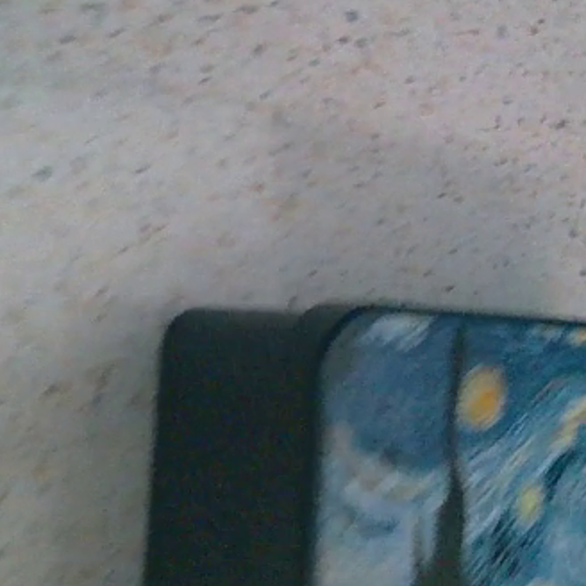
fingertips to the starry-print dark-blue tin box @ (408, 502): 3.9 centimetres
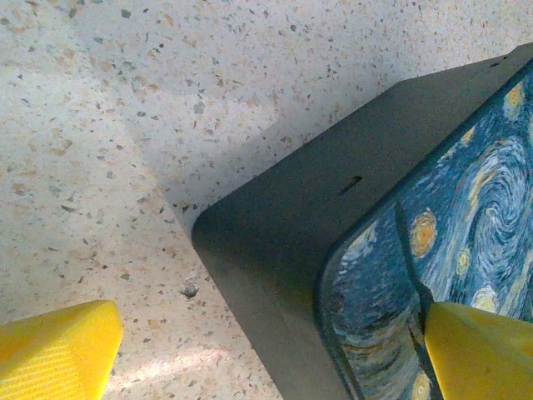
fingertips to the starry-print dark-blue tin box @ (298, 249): 3.0 centimetres
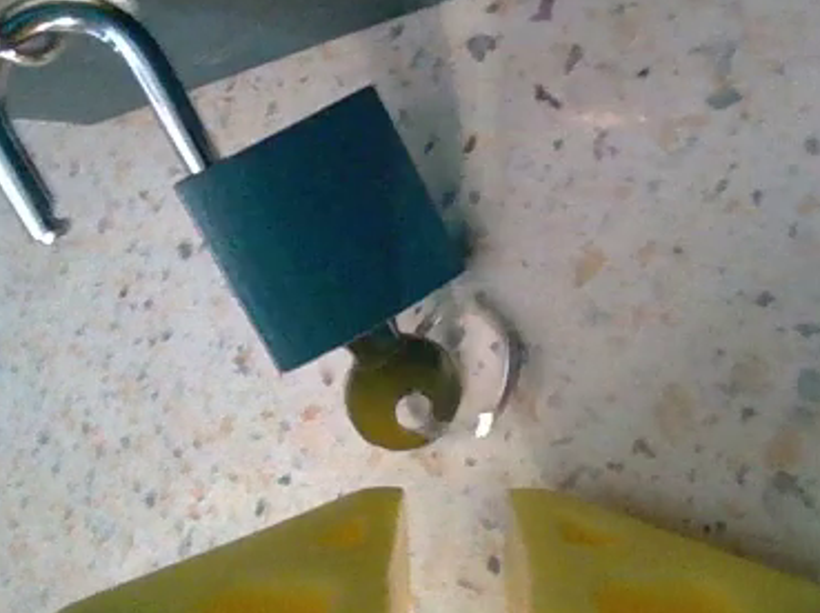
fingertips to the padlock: 3.5 centimetres
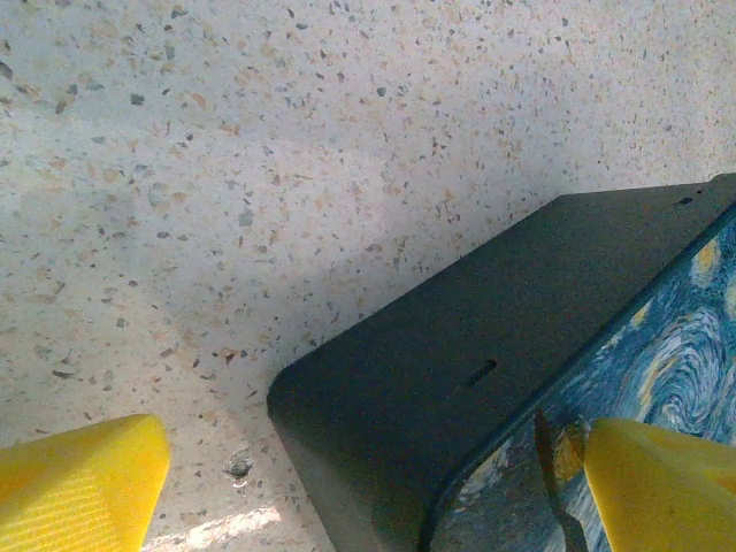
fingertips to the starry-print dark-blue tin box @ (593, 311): 5.8 centimetres
